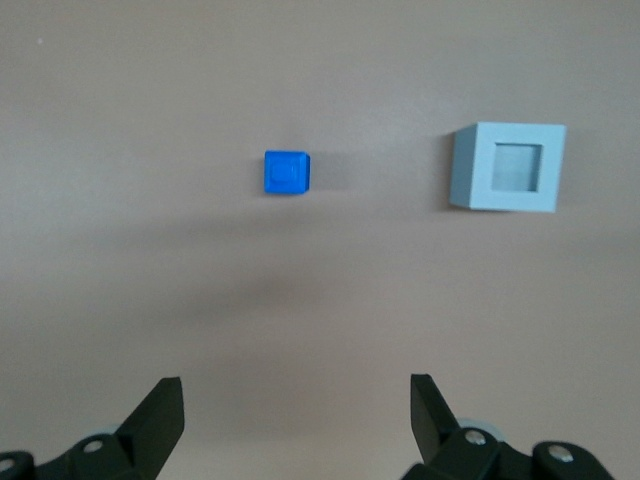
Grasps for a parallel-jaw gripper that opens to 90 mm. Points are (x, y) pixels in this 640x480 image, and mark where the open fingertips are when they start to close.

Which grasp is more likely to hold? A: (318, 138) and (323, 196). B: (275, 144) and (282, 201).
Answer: B

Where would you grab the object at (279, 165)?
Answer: [[258, 172], [315, 172]]

